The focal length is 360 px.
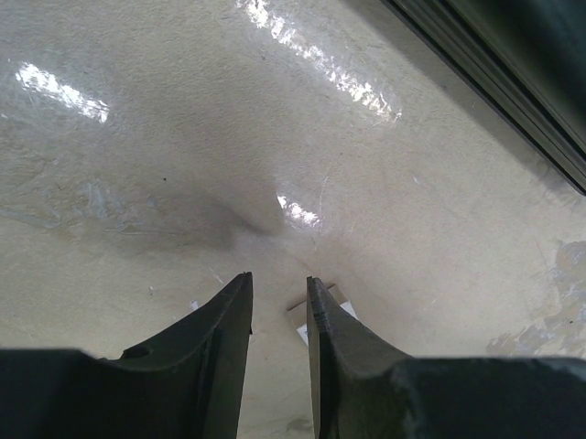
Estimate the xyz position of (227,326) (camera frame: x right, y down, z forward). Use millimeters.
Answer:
(-18, 27, 91)

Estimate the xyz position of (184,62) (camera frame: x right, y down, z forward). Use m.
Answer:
(-0.040, -0.055, 0.123)

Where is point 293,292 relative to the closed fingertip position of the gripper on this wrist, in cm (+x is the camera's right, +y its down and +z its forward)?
(0.5, 1.2, 3.8)

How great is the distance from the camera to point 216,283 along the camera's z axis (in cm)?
17.1

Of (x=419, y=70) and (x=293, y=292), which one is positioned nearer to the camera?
(x=419, y=70)

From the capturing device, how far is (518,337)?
0.888 feet

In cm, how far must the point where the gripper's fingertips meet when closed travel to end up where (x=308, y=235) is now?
3.2

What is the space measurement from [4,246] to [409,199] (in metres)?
0.17

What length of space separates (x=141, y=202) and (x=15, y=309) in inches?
2.86

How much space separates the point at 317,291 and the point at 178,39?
9.6cm

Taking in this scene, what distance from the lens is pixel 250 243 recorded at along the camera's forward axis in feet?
0.54

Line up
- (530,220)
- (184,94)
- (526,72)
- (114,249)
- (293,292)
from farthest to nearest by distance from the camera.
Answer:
(530,220) → (293,292) → (114,249) → (184,94) → (526,72)

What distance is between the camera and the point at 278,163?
0.492ft

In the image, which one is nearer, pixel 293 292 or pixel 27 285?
pixel 27 285

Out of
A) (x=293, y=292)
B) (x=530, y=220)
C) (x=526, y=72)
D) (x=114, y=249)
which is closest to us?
(x=526, y=72)

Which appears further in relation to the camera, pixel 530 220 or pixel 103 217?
pixel 530 220

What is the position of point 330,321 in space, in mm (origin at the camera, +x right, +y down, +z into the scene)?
(8, 26, 93)

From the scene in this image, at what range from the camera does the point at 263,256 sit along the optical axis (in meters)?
0.17

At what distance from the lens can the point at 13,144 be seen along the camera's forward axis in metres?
0.12

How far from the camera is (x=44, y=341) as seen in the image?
16.0 centimetres

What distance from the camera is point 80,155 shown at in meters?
0.13

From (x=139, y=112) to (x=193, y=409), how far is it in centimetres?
10.4

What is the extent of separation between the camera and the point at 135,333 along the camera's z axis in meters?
0.17

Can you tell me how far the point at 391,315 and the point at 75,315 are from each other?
168 millimetres

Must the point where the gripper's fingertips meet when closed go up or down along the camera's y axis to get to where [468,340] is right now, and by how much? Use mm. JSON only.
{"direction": "down", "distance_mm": 60}

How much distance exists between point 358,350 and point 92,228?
11.9cm

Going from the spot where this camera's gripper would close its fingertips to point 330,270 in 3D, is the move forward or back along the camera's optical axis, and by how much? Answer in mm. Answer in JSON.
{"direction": "forward", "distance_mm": 38}
